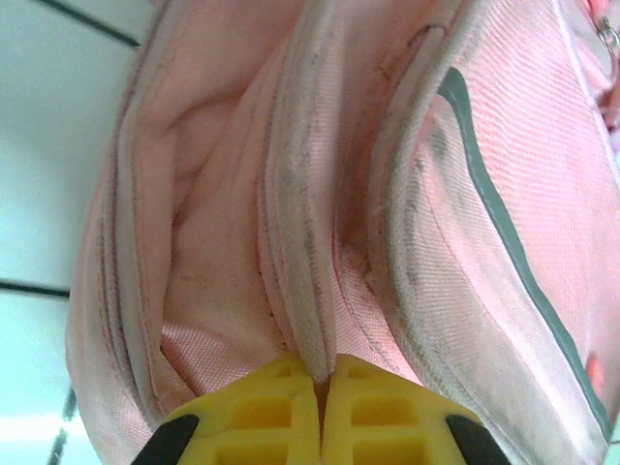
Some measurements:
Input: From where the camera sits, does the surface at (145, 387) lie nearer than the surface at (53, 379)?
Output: Yep
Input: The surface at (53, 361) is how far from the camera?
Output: 15cm
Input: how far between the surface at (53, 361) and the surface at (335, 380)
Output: 13cm
